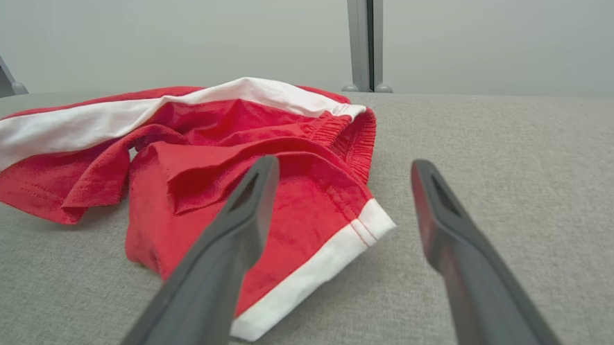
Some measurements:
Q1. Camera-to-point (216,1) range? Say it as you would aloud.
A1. twenty-seven inches

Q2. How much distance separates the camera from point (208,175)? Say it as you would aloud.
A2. eight inches

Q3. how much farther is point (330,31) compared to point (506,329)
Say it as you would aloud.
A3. twenty-three inches

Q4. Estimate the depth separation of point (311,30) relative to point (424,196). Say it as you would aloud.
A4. twenty-two inches

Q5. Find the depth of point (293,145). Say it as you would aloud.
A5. eight inches

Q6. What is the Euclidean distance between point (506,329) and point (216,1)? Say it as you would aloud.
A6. twenty-nine inches

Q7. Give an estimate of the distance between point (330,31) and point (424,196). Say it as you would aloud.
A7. twenty-four inches

